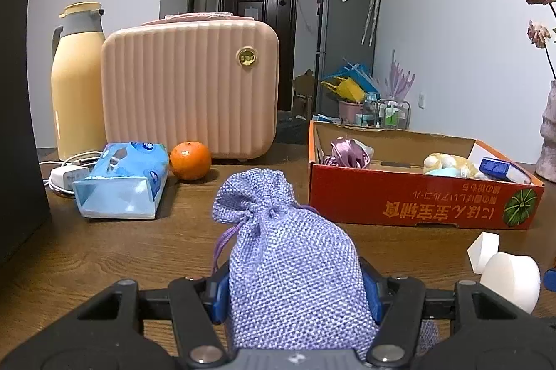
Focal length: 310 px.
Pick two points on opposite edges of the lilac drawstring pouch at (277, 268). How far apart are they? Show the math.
True span ≈ 5.1 cm
Edge pixels: (229, 278), (356, 254)
Span in the image = sqrt((356 - 229)^2 + (278 - 254)^2) = 129 px
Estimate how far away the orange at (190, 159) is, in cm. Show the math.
True span ≈ 5.7 cm
Edge pixels: (190, 141), (190, 180)
Span in the image = 180 - 141 = 39 px
Distance = focal length * true span / span in the image = 310 * 5.7 / 39 = 45.3 cm
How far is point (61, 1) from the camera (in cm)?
191.2
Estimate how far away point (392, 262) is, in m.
0.295
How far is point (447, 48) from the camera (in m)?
1.476
